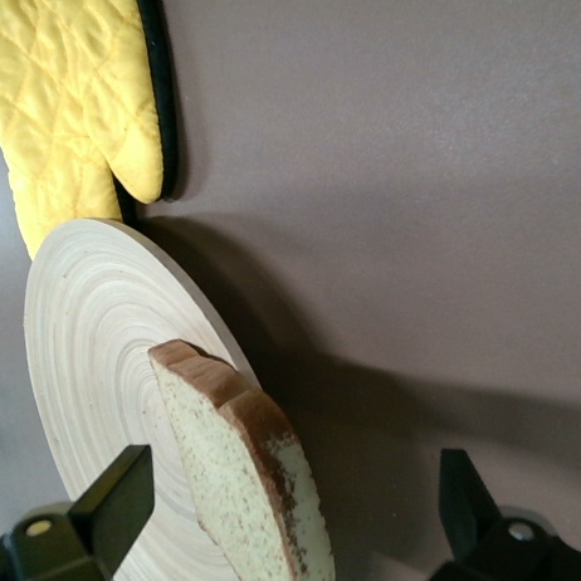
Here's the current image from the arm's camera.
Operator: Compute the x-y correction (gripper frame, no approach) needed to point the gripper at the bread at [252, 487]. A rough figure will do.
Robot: You'd move 2 centimetres left and 2 centimetres down.
